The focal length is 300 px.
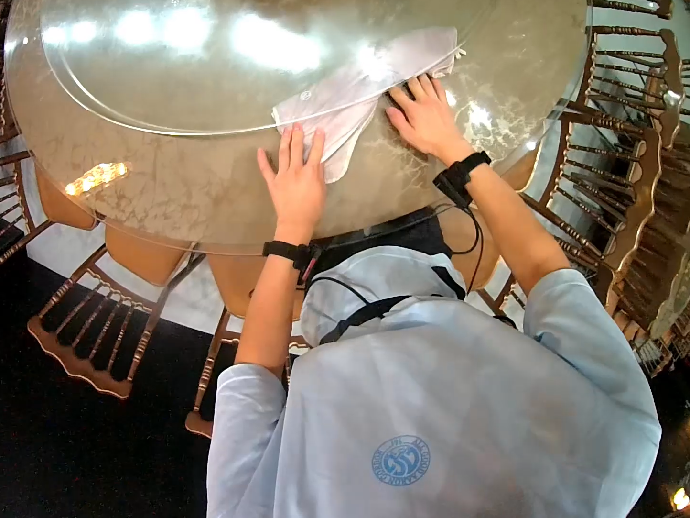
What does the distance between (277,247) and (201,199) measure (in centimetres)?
20.2

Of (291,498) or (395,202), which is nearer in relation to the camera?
(291,498)

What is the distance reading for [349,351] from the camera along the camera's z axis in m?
0.306

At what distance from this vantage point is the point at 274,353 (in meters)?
0.344

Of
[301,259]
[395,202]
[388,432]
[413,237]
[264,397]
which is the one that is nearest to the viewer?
[388,432]

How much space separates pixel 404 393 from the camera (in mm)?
249

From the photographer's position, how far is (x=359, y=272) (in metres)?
0.504

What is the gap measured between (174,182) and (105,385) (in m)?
0.595

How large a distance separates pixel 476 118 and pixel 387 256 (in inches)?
11.93

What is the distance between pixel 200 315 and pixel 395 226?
1.211 meters

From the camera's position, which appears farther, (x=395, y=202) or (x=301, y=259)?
(x=395, y=202)

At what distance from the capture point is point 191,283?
1344mm

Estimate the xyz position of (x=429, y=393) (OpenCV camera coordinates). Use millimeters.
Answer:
(77, 122, 240)

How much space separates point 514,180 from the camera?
839 mm

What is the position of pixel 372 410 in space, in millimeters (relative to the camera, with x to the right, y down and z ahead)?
(26, 139, 244)

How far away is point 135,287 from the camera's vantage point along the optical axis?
1128 millimetres

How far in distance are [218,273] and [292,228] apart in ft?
1.836

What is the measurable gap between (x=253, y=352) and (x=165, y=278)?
0.754 m

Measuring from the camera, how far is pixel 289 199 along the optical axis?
1.383 ft

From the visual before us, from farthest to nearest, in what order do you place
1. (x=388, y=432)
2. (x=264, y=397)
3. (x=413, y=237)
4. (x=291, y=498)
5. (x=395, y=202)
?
(x=413, y=237) > (x=395, y=202) > (x=264, y=397) > (x=388, y=432) > (x=291, y=498)

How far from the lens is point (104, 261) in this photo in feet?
3.694

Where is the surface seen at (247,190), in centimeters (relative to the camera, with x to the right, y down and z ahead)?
(-17.0, -12.0, 48.8)
